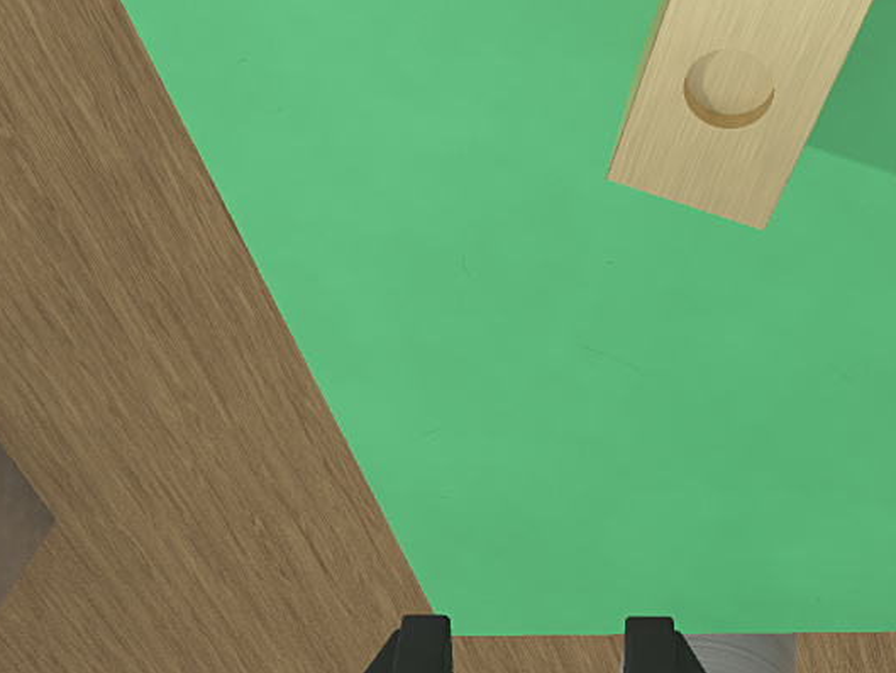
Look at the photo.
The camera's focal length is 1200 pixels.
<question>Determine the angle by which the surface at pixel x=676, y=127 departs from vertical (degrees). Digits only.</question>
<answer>90</answer>
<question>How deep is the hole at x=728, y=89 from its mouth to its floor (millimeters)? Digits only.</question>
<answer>6</answer>
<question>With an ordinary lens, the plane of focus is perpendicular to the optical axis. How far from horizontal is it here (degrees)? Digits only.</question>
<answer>44</answer>
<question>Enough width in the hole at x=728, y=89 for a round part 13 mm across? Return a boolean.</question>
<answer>true</answer>
